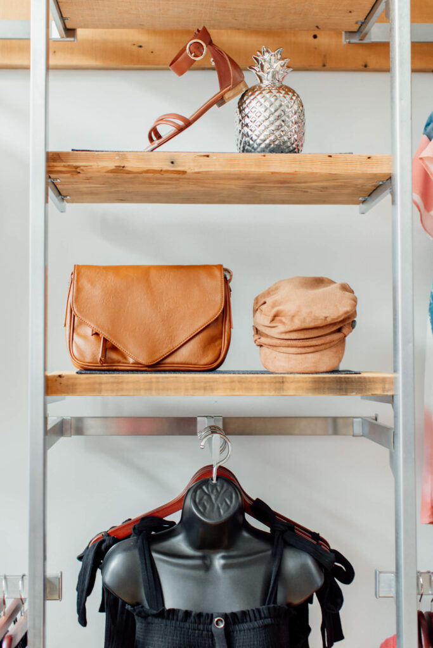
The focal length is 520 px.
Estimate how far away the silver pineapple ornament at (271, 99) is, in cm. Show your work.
Opposite edges: (265, 46), (265, 153)
Physical span ≈ 21.3 cm
Span in the image = 153 - 46 = 107 px
Depth = focal length * physical span / span in the image = 520 * 21.3 / 107 = 103.5 cm
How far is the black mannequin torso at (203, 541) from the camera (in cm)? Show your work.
Opposite edges: (101, 573), (323, 573)
Physical span ≈ 38.5 cm
Span in the image = 323 - 101 = 222 px
Depth = focal length * physical span / span in the image = 520 * 38.5 / 222 = 90.2 cm
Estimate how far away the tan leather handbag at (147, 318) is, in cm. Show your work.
Opposite edges: (64, 323), (232, 322)
Physical span ≈ 32.6 cm
Span in the image = sqrt((232 - 64)^2 + (323 - 322)^2) = 168 px
Depth = focal length * physical span / span in the image = 520 * 32.6 / 168 = 100.9 cm
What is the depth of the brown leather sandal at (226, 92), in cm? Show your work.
Opposite edges: (145, 150), (246, 83)
Physical span ≈ 24.5 cm
Span in the image = sqrt((246 - 145)^2 + (150 - 83)^2) = 121 px
Depth = focal length * physical span / span in the image = 520 * 24.5 / 121 = 105.3 cm
